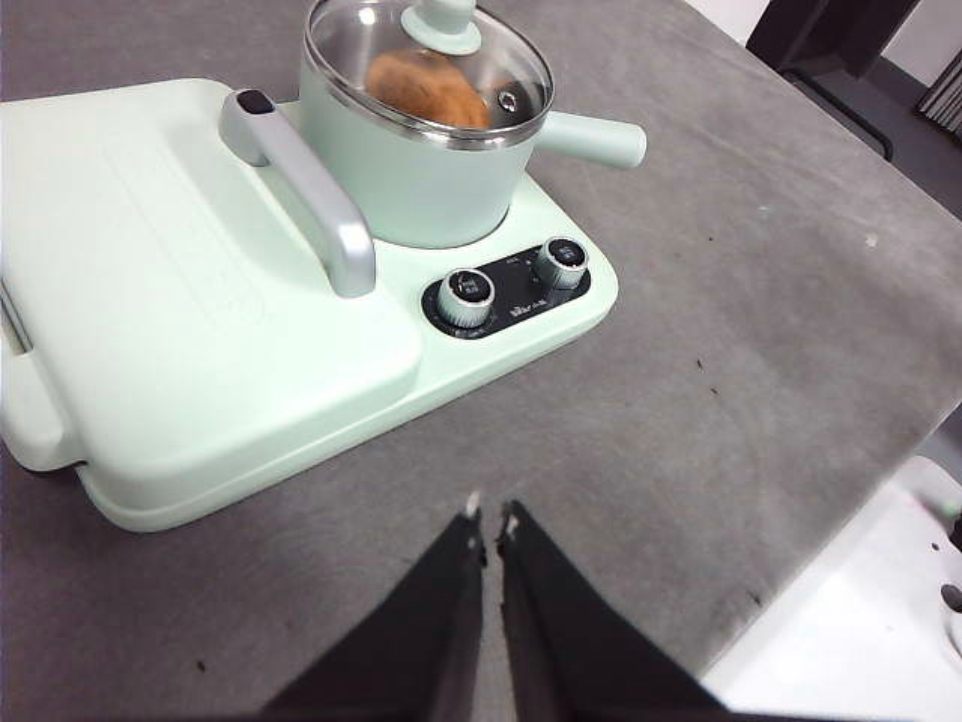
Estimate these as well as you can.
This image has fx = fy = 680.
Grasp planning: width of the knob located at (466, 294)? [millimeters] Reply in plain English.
The width across the knob located at (466, 294) works out to 34 mm.

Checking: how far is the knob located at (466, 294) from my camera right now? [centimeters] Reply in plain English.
Measured from the camera, the knob located at (466, 294) is 40.9 cm away.

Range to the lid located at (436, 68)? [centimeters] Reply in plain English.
The distance from the camera to the lid located at (436, 68) is 41.5 cm.

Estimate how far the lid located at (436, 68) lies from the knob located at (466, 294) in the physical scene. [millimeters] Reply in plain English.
The 3D distance between the knob located at (466, 294) and the lid located at (436, 68) comes to 138 mm.

